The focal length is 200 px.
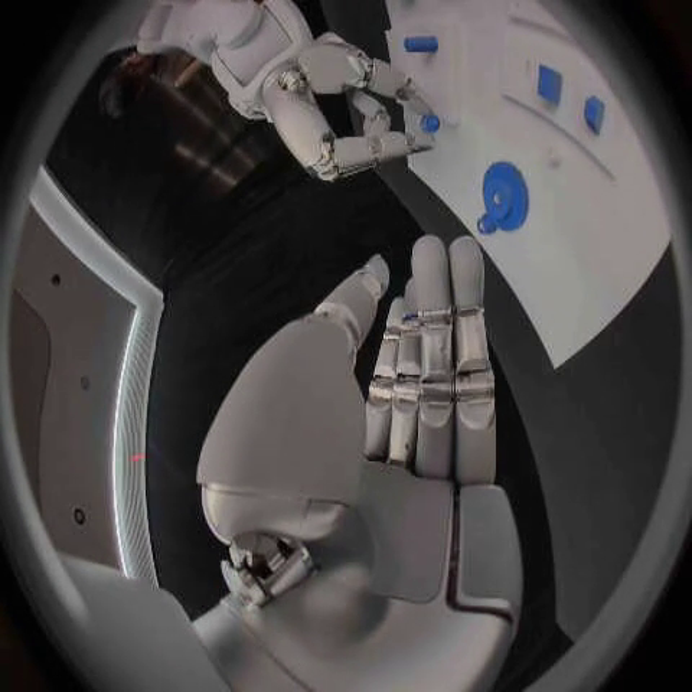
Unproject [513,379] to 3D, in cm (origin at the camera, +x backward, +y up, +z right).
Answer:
(-25.9, -4.4, 27.3)

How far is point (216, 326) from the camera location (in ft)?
2.60

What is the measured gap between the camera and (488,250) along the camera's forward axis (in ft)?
0.72

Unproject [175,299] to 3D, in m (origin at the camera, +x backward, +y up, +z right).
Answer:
(-0.975, 0.250, -1.142)

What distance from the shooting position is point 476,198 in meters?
0.20

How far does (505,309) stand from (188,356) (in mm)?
1192

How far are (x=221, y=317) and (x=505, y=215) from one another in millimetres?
996

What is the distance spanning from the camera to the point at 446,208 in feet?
0.92

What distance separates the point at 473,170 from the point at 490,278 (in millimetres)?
129

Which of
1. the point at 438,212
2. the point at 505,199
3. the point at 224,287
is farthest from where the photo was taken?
the point at 224,287

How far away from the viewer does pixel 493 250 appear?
209 mm

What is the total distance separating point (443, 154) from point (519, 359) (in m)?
0.27

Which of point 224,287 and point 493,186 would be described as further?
point 224,287

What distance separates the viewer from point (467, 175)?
0.19m

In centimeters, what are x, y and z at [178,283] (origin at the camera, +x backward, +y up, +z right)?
(-101.4, 34.7, -117.0)

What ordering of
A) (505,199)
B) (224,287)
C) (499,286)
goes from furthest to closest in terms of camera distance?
(224,287), (499,286), (505,199)

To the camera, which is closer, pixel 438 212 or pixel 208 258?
pixel 438 212

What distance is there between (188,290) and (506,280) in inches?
56.16

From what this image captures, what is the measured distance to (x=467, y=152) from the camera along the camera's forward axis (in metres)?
0.17

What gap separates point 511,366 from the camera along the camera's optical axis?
0.26 m

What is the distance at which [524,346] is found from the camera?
21.5cm

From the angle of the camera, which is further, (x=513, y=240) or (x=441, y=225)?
(x=441, y=225)

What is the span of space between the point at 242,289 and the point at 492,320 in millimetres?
910
